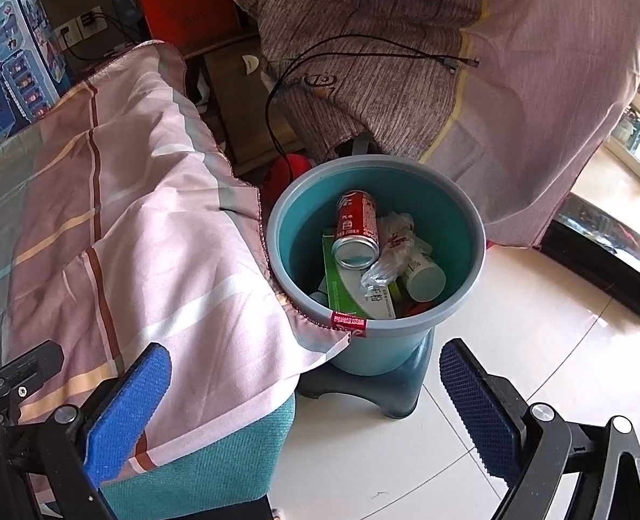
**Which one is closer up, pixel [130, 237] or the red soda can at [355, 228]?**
pixel [130, 237]

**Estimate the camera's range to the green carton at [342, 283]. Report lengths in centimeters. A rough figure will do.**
approx. 39 centimeters

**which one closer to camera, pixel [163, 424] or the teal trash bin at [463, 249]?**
pixel [163, 424]

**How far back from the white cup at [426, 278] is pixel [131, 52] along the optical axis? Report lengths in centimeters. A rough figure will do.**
approx. 7 centimeters

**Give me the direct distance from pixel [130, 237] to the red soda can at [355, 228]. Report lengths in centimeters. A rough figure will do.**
approx. 24 centimeters

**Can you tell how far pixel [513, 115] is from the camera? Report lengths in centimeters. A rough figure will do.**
approx. 45 centimeters

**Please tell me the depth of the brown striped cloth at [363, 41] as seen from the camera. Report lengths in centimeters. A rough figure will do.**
approx. 46 centimeters

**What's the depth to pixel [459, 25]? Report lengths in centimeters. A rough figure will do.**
approx. 45 centimeters

